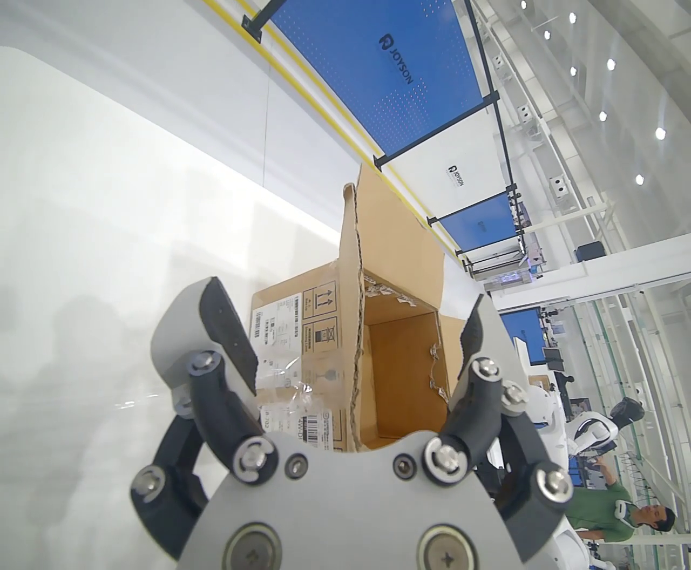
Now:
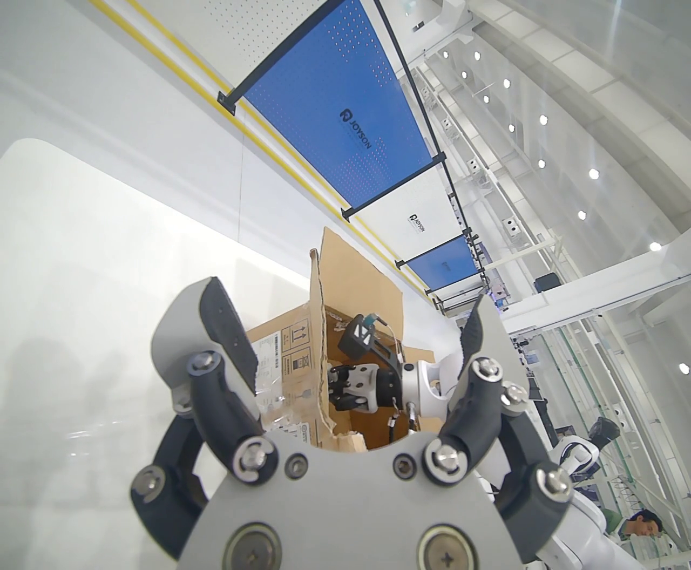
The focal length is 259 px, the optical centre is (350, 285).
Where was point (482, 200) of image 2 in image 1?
[530, 154]
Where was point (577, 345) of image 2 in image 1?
[609, 320]
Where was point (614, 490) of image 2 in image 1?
[619, 464]
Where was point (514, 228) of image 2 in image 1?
[561, 188]
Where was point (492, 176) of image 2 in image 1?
[545, 126]
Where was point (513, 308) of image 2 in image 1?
[547, 276]
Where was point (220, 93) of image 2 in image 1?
[245, 16]
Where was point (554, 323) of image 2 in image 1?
[588, 296]
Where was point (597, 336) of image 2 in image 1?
[633, 313]
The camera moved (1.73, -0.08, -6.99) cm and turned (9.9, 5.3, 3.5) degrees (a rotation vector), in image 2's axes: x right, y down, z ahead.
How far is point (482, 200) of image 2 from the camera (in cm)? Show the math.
In image 1: (530, 154)
Lens distortion: small
Corrected for the turn = (530, 154) rotated by (-9.9, -5.3, -3.5) degrees = (480, 203)
Disparity in y = 203 − 200 = 3 px, too small to triangulate
Depth by eye ≈ 777.5 cm
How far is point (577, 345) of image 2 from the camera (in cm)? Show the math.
In image 1: (609, 320)
Lens distortion: too large to triangulate
Depth by eye ≈ 699.2 cm
